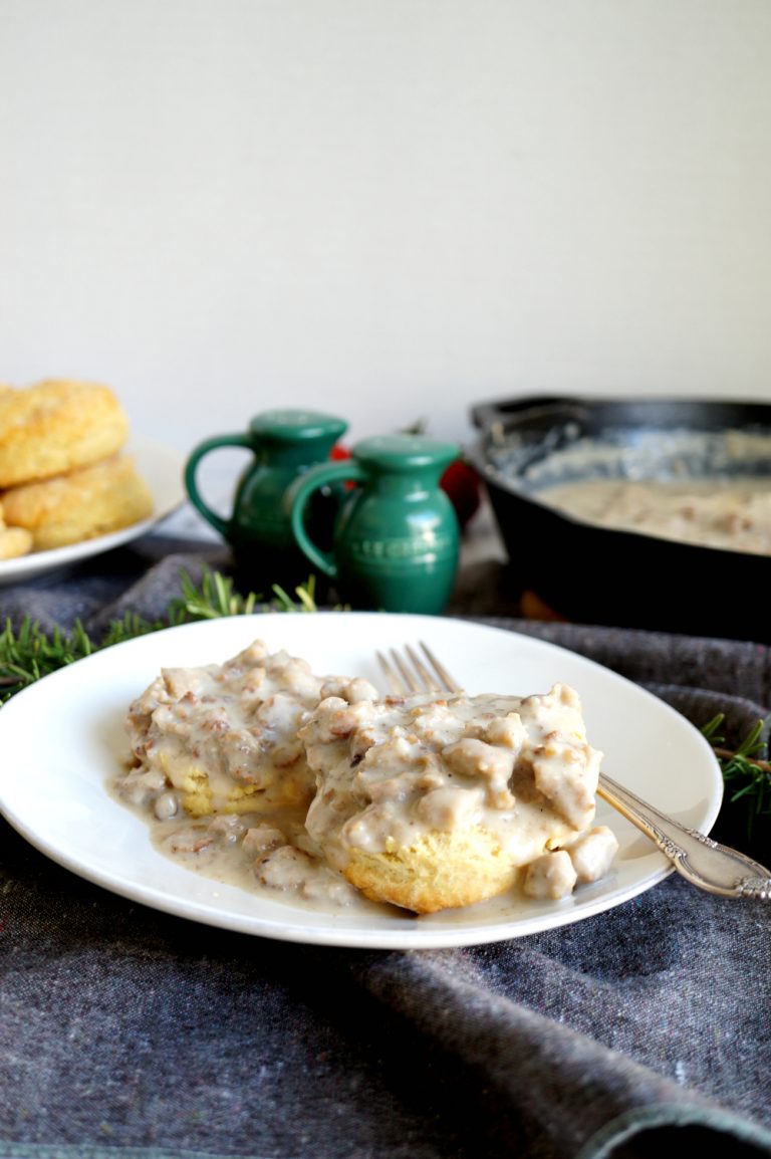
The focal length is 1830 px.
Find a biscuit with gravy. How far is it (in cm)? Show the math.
Position in the image: (448, 792)
Opposite edges: (309, 809), (596, 776)
Span in the image = √((596 − 309)² + (809 − 776)²) = 289 px
Actual span ≈ 8.2 cm
Depth = focal length × actual span / span in the image = 1830 × 8.2 / 289 = 51.9 cm
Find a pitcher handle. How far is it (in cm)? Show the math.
Position in the image: (301, 502)
Opposite edges: (308, 557), (326, 464)
Span in the image = √((326 − 308)² + (557 − 464)²) = 95 px
Actual span ≈ 3.8 cm
Depth = focal length × actual span / span in the image = 1830 × 3.8 / 95 = 73.2 cm
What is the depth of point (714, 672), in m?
0.676
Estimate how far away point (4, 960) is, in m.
0.531
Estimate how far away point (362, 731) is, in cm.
53.1
